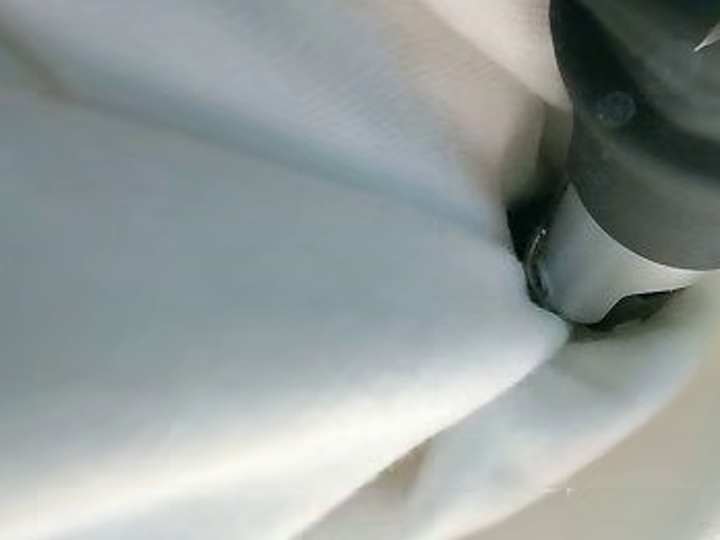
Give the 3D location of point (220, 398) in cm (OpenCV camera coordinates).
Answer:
(-1.8, 1.7, 9.1)

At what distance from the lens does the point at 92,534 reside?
0.297ft

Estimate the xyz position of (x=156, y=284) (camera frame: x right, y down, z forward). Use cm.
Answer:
(-2.6, 0.2, 9.2)

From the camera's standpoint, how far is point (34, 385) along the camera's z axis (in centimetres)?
8.4

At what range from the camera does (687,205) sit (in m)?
0.07

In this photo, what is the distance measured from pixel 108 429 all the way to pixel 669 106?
0.08 metres

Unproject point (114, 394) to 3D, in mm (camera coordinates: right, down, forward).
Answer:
(-29, 15, 87)

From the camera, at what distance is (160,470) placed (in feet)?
0.29

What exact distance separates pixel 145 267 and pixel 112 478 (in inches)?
1.04

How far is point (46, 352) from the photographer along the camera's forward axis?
8.5cm

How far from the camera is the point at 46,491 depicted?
8.5cm

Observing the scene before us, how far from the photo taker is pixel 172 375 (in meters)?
0.09

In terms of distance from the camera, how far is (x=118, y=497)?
9.0 cm

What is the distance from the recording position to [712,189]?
0.226 feet
